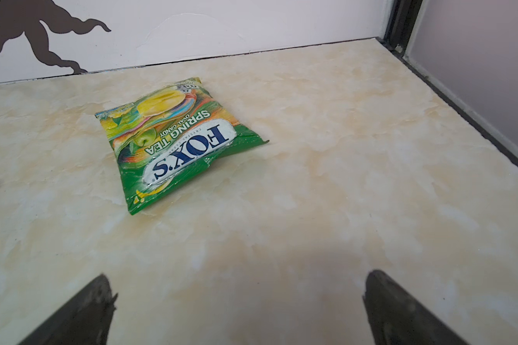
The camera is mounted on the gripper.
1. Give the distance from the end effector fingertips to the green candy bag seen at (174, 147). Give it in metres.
0.169 m
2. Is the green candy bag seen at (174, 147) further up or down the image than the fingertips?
up
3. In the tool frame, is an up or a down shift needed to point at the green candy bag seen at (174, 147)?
down
